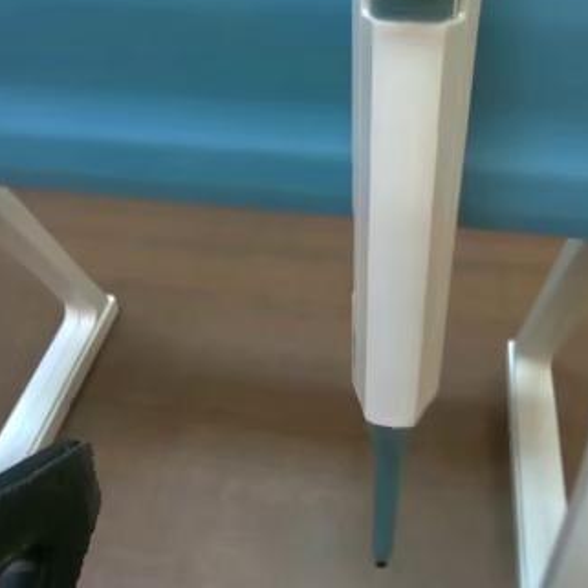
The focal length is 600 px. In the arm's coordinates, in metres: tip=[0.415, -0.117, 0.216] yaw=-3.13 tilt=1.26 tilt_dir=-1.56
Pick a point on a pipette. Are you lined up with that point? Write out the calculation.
Pipette: at (407, 185)
Spot straight below the gripper: below the image
Error right in the image ≈ 0.009 m
Error up in the image ≈ 0.058 m
Image right, in the arm's axes = (cos(yaw), sin(yaw)) = (cos(-3.13), sin(-3.13)) = (-1.000, -0.012)
Image up, in the arm's axes = (-sin(yaw), cos(yaw)) = (0.012, -1.000)
Move = error right × image right + error up × image up = 0.009 × (-1.000, -0.012) + 0.058 × (0.012, -1.000) = (-0.008, -0.058) m
New position = tip + move = (0.415, -0.117) + (-0.008, -0.058) = (0.407, -0.175) m
Distance to move = √((-0.008)² + (-0.058)²) = 0.059 m
Lined up (within 0.02 m)? 0.059 ≥ 0.02, so no
